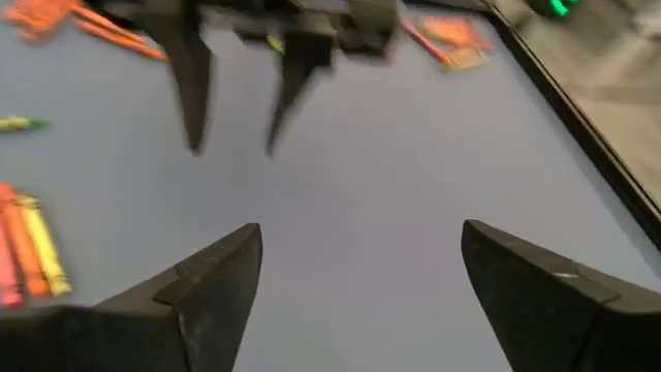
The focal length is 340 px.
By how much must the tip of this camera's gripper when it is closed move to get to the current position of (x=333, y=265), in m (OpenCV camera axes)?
(-0.009, 0.043, 0.148)

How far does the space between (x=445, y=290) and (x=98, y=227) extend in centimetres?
26.1

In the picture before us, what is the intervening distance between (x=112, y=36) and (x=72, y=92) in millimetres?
82

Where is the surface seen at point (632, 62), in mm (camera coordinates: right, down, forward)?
(2497, -1005, 2765)

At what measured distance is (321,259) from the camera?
25.8 cm

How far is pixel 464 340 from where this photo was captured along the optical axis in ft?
0.809

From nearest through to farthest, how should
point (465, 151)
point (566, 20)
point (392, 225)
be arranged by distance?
point (392, 225), point (465, 151), point (566, 20)

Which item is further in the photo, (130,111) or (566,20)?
(566,20)

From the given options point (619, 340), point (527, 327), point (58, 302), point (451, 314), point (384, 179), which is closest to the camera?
point (619, 340)

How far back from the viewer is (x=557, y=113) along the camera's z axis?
0.446m

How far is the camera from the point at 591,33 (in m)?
2.926

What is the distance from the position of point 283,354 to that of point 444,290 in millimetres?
133

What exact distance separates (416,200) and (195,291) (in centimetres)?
26.7

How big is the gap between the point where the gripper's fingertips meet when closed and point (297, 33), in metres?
0.128

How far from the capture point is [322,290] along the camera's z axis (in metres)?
0.245

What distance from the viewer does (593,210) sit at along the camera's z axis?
0.357 metres

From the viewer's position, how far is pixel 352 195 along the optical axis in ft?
0.978

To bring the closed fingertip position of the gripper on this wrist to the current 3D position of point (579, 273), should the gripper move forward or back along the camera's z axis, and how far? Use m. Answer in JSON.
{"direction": "back", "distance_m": 0.039}

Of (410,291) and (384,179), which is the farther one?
(384,179)

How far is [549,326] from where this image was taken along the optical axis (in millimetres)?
70

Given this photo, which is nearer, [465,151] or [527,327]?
[527,327]

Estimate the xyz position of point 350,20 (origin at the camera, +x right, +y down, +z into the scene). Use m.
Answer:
(0.012, -0.097, 0.199)

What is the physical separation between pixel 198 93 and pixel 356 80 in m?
0.233

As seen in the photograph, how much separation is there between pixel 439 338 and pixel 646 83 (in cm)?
345.0

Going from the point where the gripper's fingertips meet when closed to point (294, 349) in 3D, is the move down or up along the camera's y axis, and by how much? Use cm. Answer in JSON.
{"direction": "down", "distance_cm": 8.9}

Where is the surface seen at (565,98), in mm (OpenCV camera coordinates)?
(311, -113, 442)

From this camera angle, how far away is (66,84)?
298 millimetres
